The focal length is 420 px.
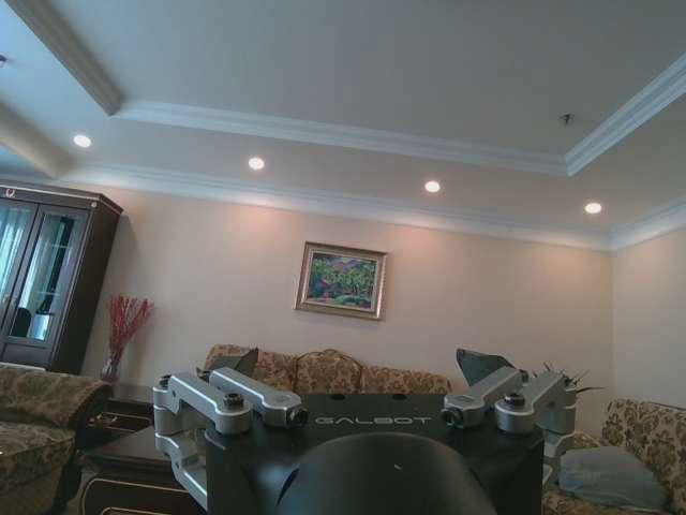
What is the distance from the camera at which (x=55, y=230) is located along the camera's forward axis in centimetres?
357.5

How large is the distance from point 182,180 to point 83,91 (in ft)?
4.286

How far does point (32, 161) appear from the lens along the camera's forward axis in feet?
12.225

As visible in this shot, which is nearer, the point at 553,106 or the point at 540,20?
the point at 540,20

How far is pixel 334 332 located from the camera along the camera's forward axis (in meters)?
3.858

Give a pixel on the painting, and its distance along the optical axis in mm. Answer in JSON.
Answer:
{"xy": [343, 279], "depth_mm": 3954}

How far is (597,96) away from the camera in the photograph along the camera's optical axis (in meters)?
2.453

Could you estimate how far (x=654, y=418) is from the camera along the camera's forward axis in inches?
91.47

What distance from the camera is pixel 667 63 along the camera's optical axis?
216.2 cm

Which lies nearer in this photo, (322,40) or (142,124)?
(322,40)

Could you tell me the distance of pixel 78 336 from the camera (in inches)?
141.57

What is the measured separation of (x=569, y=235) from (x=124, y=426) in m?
4.188

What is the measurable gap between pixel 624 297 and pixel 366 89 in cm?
310.6

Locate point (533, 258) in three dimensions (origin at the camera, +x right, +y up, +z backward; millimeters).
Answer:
(1905, 11, -4080)

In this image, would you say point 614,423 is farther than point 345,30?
Yes

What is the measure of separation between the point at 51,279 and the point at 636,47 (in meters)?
4.330

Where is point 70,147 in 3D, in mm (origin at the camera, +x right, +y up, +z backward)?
(-2469, 1029, -3839)

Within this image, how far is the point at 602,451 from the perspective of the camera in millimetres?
2230
